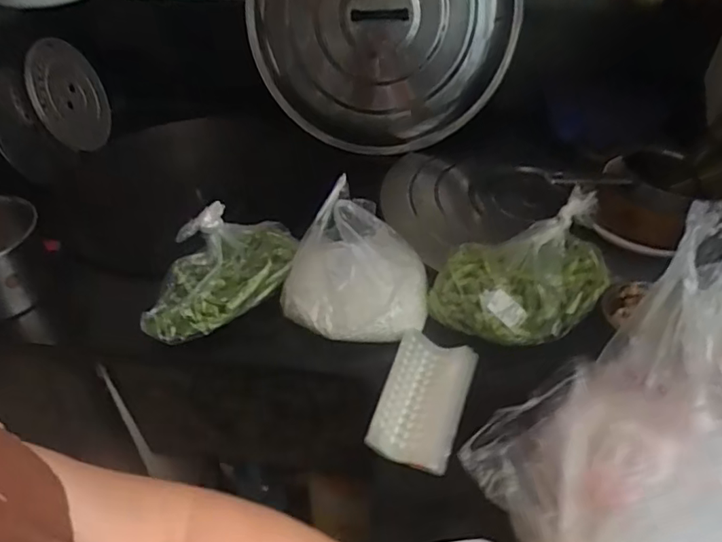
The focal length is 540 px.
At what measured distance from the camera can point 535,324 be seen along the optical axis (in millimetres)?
718

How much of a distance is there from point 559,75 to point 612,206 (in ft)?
1.158

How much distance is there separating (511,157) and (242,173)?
2.063 ft

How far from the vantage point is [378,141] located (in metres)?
1.128

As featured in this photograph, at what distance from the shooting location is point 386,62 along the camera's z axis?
1.030 m

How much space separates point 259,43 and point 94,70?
0.381m

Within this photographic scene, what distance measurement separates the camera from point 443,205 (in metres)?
1.003

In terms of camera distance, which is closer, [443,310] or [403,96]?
[443,310]

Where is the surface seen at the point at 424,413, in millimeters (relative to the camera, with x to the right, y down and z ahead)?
(78, 174, 664)

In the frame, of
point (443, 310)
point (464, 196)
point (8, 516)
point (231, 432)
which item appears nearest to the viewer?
point (8, 516)

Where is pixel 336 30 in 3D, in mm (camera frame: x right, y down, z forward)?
(-47, -462, 1041)

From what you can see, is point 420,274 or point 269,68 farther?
point 269,68

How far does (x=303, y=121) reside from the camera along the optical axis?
46.12 inches

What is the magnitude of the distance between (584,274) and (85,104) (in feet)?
3.509

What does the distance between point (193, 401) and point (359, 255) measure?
0.409m

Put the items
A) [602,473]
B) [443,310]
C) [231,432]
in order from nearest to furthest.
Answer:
[602,473]
[443,310]
[231,432]

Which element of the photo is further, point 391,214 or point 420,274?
point 391,214

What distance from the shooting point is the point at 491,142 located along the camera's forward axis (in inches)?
44.05

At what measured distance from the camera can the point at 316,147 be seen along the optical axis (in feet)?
3.909

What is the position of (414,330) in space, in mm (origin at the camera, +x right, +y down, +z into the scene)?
(71, 79, 723)

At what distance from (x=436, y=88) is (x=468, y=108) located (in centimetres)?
7.8

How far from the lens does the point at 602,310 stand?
2.495 ft

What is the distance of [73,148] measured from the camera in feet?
3.646
